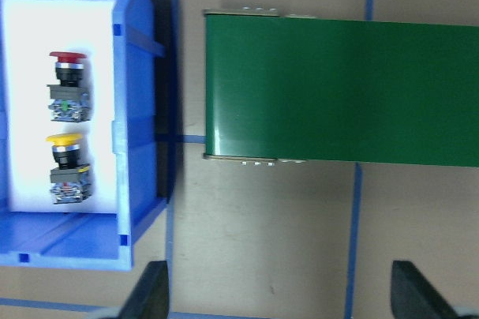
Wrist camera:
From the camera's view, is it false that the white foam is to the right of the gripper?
Yes

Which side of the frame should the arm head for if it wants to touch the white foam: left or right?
Left

